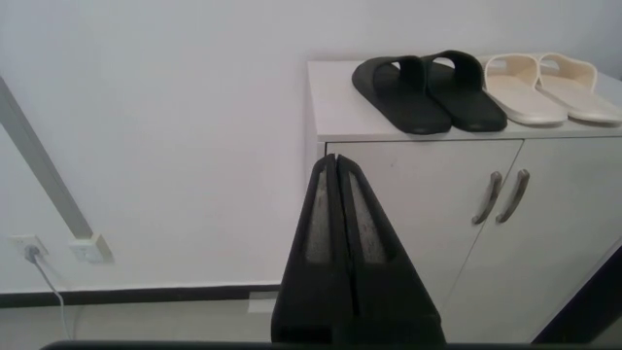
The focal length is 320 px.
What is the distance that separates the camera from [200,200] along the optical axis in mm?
640

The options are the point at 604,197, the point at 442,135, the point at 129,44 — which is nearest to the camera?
the point at 442,135

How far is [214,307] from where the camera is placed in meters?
0.817

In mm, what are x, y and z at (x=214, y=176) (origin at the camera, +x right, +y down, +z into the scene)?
(-181, -4, 608)

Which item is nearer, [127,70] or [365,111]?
[365,111]

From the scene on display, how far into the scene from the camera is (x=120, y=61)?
477 mm

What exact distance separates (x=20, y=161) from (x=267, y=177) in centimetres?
43.8

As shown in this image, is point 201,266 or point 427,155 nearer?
point 427,155

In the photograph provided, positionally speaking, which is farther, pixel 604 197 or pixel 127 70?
pixel 127 70

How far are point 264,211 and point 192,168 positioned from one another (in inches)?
6.64

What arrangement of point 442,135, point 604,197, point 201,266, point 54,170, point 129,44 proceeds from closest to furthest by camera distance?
point 442,135 < point 604,197 < point 129,44 < point 54,170 < point 201,266

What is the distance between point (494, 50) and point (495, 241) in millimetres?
313

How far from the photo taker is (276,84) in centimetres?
51.3

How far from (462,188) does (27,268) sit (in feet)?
3.039

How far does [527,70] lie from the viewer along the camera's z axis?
386mm

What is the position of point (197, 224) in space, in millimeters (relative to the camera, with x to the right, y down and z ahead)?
(-237, 97, 677)

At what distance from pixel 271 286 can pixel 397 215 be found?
0.541 meters

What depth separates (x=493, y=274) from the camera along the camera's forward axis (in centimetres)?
46.7

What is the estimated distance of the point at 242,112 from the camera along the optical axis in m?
0.537

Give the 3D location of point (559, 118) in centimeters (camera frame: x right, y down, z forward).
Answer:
(25.7, -6.2, 32.1)

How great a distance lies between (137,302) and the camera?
81.4 centimetres

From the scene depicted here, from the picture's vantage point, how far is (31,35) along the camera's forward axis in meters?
0.450

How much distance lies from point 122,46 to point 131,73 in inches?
1.57
